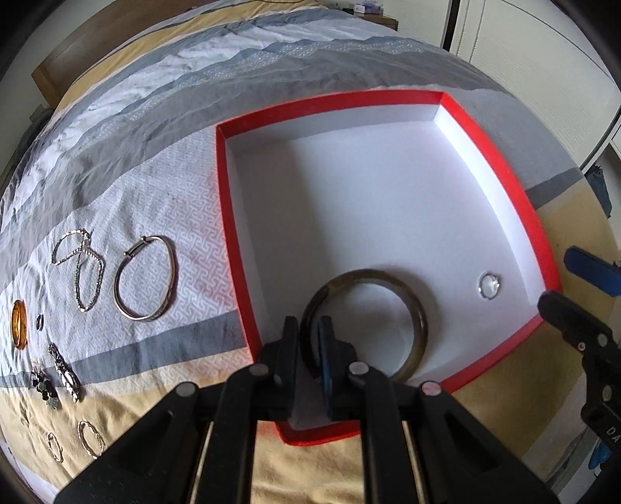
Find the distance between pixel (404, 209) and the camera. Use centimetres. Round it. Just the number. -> 16
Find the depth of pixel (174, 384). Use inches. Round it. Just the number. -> 5
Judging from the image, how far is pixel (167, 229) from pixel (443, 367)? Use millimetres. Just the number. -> 220
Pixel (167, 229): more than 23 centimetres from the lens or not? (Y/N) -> N
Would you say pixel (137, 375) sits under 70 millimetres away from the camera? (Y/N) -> N
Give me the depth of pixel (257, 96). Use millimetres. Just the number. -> 216
